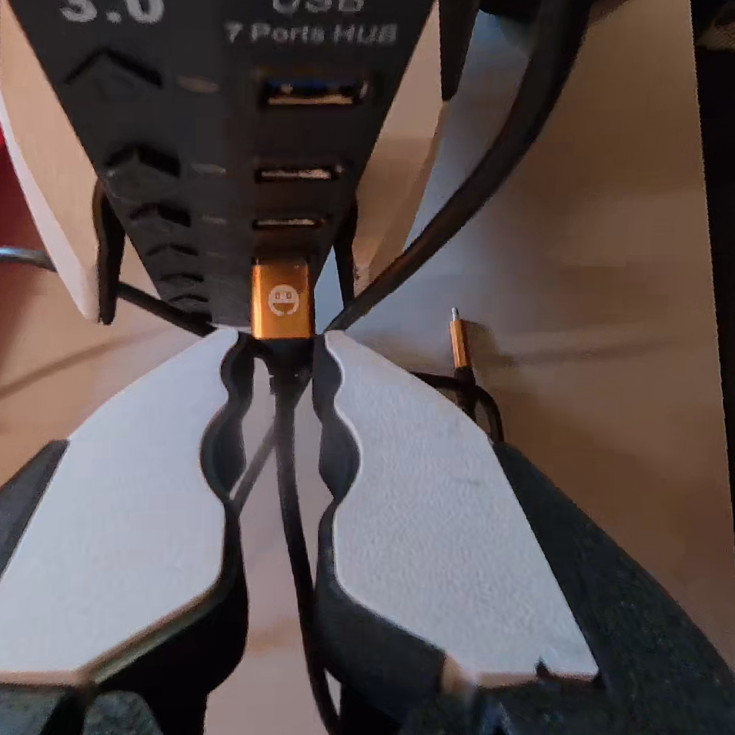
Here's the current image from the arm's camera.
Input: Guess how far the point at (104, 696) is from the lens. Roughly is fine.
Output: 6 cm
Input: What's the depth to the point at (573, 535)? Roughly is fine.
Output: 8 cm
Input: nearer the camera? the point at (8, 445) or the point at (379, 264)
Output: the point at (379, 264)
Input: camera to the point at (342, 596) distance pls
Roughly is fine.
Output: 7 cm
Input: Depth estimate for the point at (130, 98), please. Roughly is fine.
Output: 8 cm
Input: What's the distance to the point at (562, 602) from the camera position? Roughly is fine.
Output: 7 cm
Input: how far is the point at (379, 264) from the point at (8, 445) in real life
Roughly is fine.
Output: 18 cm
